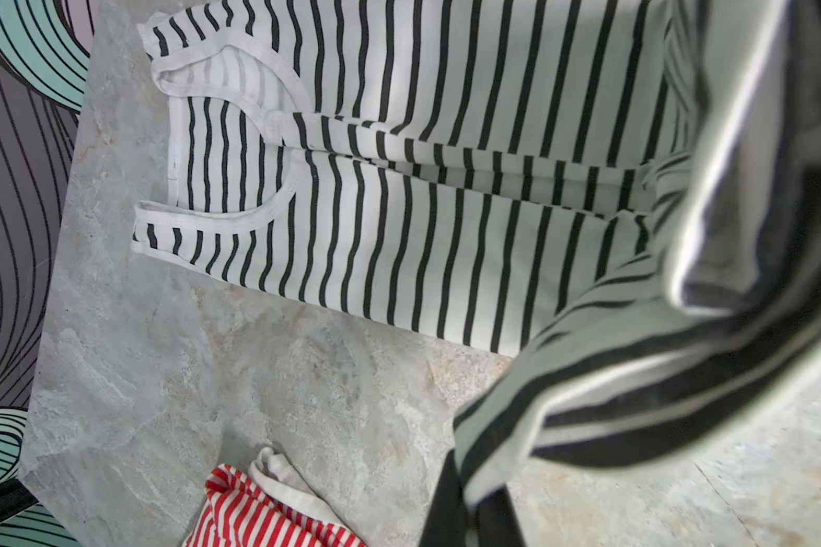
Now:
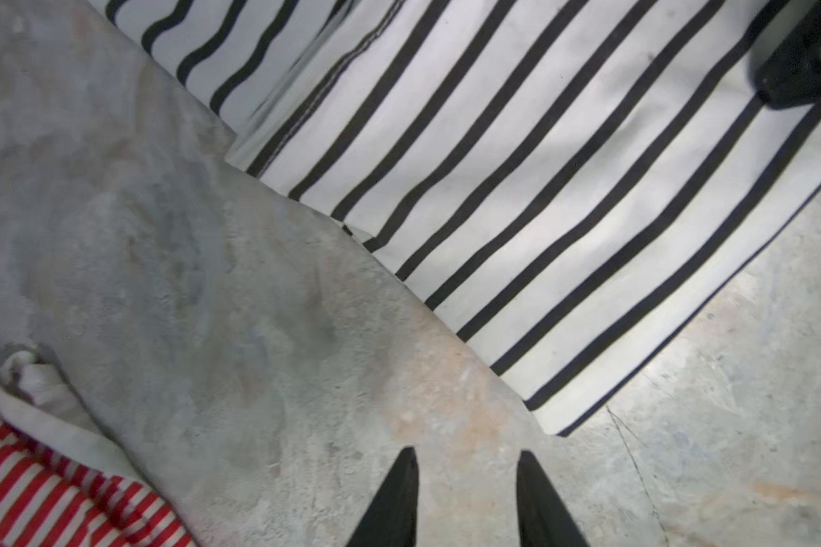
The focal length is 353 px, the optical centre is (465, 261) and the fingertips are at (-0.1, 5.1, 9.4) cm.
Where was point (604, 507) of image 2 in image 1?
[683, 508]
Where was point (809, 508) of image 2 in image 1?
out of view
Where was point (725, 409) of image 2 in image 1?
[763, 411]
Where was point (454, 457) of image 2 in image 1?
[551, 482]
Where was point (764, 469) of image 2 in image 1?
[820, 458]
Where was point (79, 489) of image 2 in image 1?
[311, 534]
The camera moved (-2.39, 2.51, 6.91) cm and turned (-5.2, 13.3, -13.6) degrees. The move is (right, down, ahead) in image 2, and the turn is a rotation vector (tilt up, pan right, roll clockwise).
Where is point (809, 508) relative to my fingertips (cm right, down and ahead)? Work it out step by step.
Match in image 1: out of view, so can't triangulate
Estimated depth ~ 16.1 cm
Right of the camera ~ 15.8 cm
Down from the camera ~ 10.6 cm
From the fingertips = (right, down, depth) - fingertips = (15.8, 10.6, 16.1) - (-0.1, 5.1, 9.4) = (15.9, 5.5, 6.7) cm
Between the fingers? no
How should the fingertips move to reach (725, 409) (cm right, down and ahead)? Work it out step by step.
Match in image 1: (763, 411)
Lens distortion: small
Corrected for the turn = (763, 411) rotated by (5.2, -13.3, 13.6) degrees = (606, 403)
Disparity in x = 606 - 725 = -119 px
Pixels from centre = 606 - 465 = 141 px
Depth = (focal length * move right - pixels from centre * move ahead) / disparity = (353 * (-2.39) - 141 * 6.91) / (-119) = (-843.67 - 974.31) / (-119) = -1817.98 / (-119) = 15.3 cm
Right of the camera ~ 11.3 cm
Down from the camera ~ 6.0 cm
From the fingertips = (right, down, depth) - fingertips = (11.3, 6.0, 15.3) - (-0.1, 5.1, 9.4) = (11.4, 0.9, 5.9) cm
Between the fingers? no
